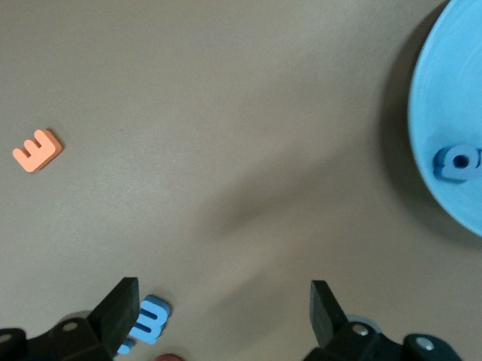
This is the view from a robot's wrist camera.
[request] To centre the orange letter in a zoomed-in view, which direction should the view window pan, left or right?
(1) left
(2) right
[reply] 1
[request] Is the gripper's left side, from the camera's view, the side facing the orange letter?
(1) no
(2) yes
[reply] 2
